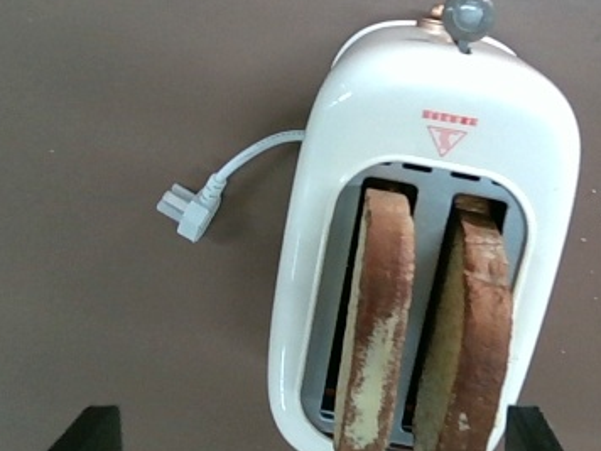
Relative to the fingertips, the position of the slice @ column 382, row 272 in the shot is higher.
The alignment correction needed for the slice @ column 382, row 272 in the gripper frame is 0.019 m to the right and 0.021 m up.
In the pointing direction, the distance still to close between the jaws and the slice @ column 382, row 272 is 0.064 m.
